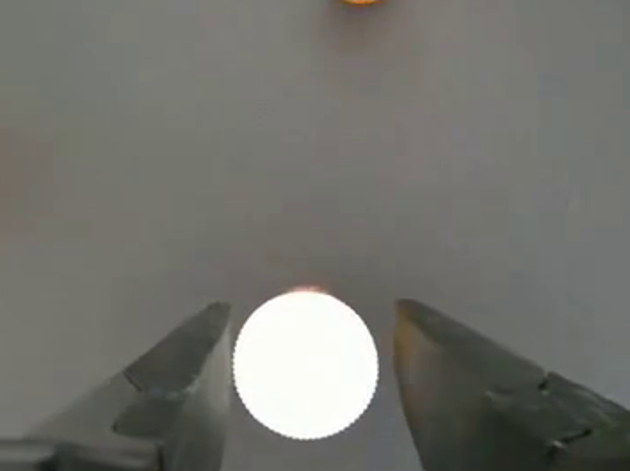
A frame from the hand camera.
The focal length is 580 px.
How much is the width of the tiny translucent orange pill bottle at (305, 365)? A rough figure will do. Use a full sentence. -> A gripper closing on the tiny translucent orange pill bottle at (305, 365) needs an opening of about 3 centimetres.
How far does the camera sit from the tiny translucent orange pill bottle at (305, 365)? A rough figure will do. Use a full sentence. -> The estimated depth of the tiny translucent orange pill bottle at (305, 365) from the camera is 11 centimetres.
